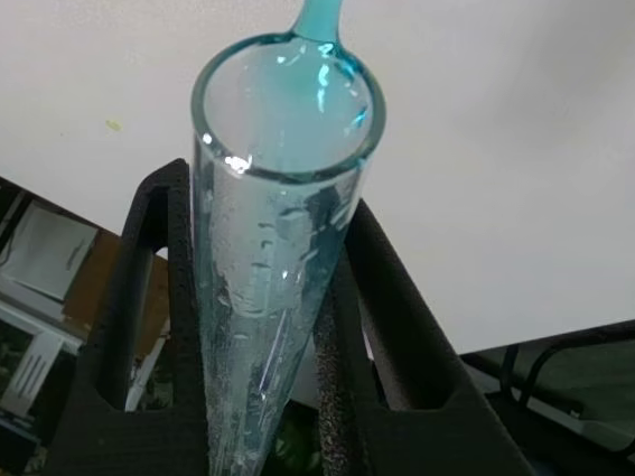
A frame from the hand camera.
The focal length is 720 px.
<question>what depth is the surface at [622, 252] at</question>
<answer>0.274 meters</answer>
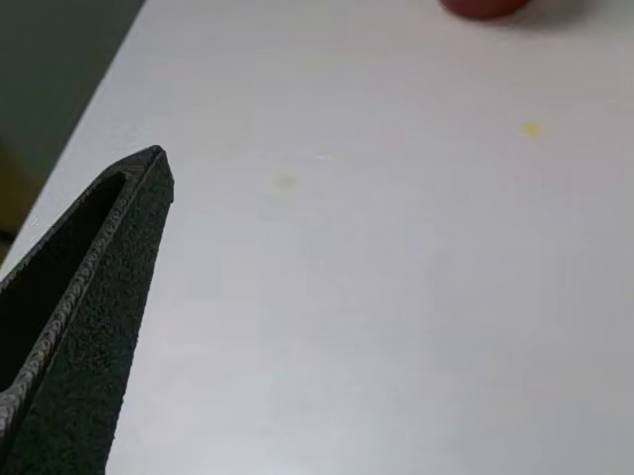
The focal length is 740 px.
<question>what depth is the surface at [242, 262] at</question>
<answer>0.390 meters</answer>
